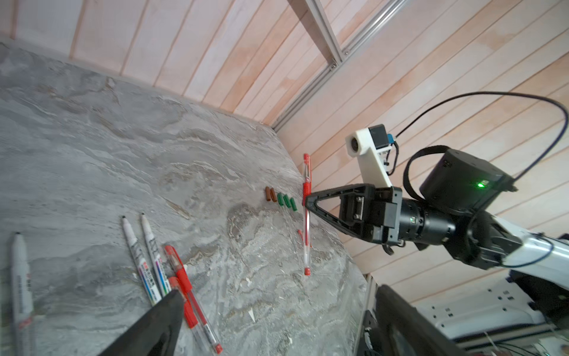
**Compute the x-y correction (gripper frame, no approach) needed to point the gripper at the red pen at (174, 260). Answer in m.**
left: 0.144, then down: 0.126

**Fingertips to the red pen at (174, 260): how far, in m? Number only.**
0.236

